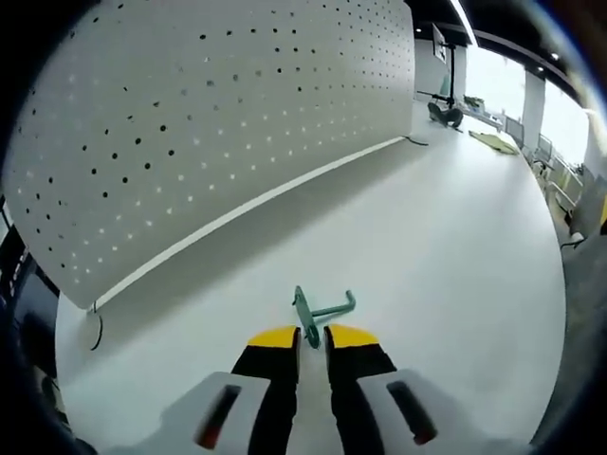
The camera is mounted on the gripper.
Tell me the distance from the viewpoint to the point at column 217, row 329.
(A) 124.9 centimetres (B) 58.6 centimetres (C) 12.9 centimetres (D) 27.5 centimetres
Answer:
C
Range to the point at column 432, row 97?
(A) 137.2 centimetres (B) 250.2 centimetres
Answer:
A
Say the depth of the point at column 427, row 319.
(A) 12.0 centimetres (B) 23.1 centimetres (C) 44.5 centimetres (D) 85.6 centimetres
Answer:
A
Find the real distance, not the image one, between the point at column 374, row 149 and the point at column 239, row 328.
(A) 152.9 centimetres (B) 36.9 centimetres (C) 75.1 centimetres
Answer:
B
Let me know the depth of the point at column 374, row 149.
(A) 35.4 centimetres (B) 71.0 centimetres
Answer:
A
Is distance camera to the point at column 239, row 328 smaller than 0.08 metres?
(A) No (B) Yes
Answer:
A
